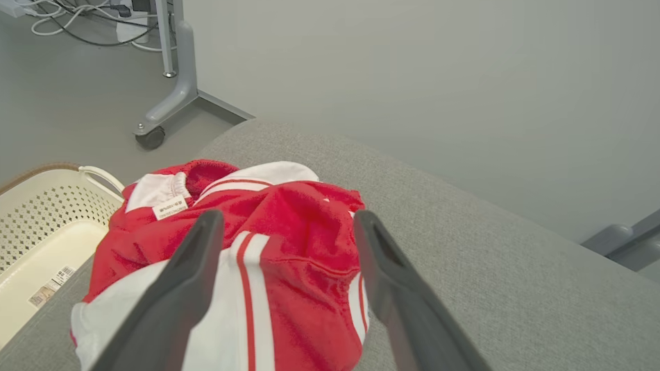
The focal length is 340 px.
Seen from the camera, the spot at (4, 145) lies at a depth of 76 cm.
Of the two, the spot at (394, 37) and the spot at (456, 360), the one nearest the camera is the spot at (456, 360).
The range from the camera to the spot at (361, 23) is 60 cm.
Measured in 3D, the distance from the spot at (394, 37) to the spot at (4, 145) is 94 cm.
